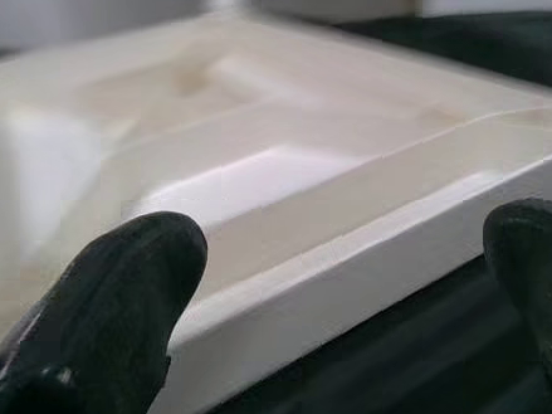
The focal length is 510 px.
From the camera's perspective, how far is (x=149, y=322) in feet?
0.260

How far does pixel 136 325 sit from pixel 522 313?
0.064 metres

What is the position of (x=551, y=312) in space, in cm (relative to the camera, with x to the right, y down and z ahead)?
(4.3, 1.6, 7.9)

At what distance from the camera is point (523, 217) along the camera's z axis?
0.285ft

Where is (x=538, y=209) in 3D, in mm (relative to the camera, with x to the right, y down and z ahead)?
(45, 0, 85)

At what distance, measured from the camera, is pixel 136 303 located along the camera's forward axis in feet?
0.247

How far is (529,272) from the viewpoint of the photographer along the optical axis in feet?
0.275

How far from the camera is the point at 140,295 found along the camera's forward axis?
7.6cm

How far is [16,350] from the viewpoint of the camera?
0.063m

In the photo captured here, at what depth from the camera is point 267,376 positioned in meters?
0.178

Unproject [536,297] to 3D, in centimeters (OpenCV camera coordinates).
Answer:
(4.3, 1.5, 8.3)

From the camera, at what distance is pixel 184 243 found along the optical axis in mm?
91

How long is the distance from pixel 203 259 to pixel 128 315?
31 millimetres

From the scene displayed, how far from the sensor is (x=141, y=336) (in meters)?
0.077

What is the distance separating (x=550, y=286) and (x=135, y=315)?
6.3 cm
